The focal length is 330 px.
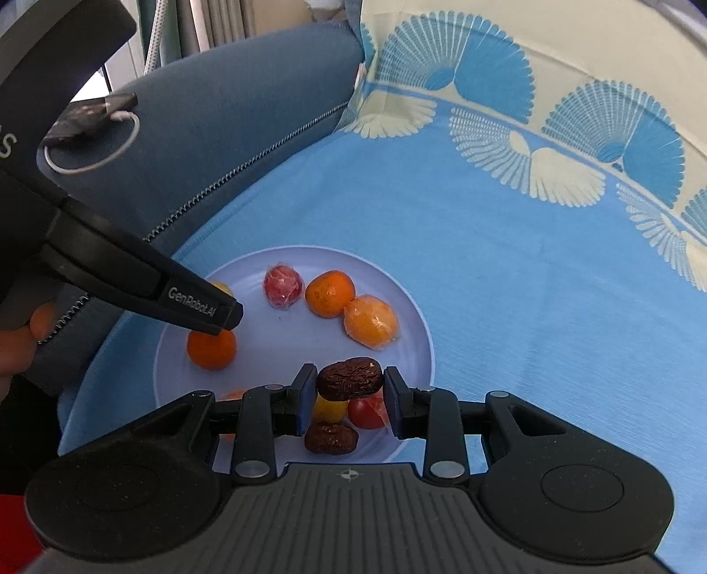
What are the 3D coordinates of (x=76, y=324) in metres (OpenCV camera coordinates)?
(-0.224, 0.023, 0.199)

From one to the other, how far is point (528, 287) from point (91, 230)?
12.56 inches

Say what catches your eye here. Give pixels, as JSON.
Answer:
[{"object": "black phone", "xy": [89, 115]}]

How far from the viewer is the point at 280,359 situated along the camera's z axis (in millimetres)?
237

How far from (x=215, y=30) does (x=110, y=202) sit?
0.66 meters

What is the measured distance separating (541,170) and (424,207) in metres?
0.22

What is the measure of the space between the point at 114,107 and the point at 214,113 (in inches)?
4.38

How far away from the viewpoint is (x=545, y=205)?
355mm

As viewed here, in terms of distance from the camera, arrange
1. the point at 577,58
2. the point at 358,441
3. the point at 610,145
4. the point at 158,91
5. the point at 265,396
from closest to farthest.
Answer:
the point at 265,396 → the point at 358,441 → the point at 158,91 → the point at 577,58 → the point at 610,145

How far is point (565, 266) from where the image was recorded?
11.66 inches

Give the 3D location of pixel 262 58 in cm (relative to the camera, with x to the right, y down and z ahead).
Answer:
(-11.2, -30.2, 32.8)

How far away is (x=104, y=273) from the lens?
0.07 m

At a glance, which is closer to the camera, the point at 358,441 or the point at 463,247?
the point at 358,441

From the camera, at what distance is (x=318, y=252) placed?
0.903 ft

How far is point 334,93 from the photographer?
0.44m

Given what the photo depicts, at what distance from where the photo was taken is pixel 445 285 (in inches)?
11.22

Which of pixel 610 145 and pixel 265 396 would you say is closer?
pixel 265 396

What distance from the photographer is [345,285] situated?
244mm
